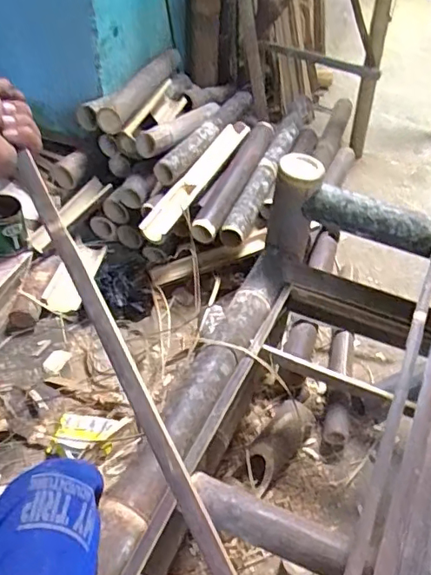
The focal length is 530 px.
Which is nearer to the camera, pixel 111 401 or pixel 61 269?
pixel 111 401

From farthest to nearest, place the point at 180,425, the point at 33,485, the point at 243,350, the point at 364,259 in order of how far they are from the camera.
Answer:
the point at 364,259 > the point at 243,350 > the point at 180,425 > the point at 33,485

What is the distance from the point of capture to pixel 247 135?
1.473 m

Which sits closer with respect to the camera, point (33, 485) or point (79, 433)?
point (33, 485)

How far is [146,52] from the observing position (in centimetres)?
168.2

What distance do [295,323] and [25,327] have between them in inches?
24.65

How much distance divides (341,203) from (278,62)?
1.073m

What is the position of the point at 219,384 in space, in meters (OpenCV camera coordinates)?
(0.007, 0.145, 0.774)

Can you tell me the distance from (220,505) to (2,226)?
0.920m

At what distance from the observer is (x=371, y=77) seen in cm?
164.2

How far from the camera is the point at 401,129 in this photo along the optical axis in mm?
1879

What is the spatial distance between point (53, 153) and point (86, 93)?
0.193m

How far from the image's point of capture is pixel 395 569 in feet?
1.745

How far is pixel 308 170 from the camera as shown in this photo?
881mm

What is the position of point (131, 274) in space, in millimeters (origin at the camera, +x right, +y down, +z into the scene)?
(-219, -32, 1414)

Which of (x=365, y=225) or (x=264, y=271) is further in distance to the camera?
(x=264, y=271)

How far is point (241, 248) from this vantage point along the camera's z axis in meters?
1.328

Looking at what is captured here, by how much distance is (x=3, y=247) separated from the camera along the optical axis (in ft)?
4.327

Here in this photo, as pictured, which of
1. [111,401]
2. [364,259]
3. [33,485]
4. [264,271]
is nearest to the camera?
[33,485]

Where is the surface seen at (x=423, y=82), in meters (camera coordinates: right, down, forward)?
(0.756, -0.740, 1.922)

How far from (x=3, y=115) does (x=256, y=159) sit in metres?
0.992

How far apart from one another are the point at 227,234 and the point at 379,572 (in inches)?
34.92

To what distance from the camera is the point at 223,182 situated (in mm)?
1357
